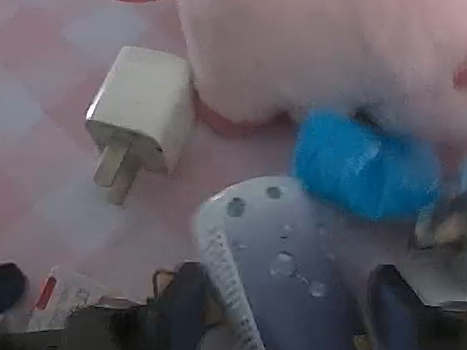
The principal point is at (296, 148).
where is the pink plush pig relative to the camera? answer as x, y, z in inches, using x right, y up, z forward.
(0.7, 1.3, 6.0)

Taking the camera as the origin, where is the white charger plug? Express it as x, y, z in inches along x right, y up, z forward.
(-1.6, 0.1, 6.9)

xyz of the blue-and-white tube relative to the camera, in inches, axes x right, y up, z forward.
(0.1, -1.4, 4.7)

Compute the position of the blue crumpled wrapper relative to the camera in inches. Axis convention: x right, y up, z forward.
(0.7, -0.3, 6.2)

